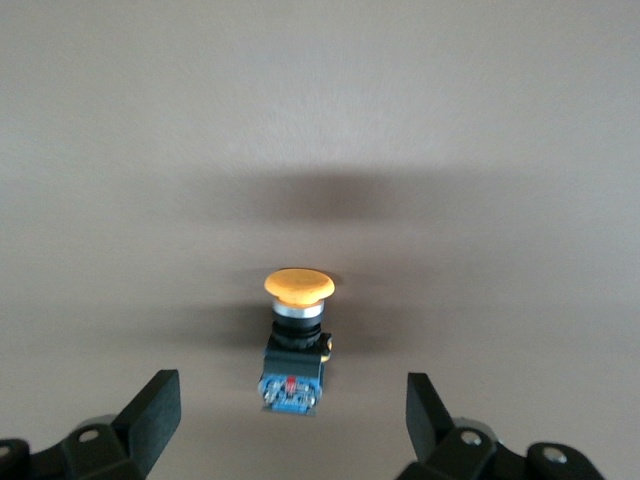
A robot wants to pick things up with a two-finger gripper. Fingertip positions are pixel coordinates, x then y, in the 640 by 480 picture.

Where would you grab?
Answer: [[252, 329], [347, 339]]

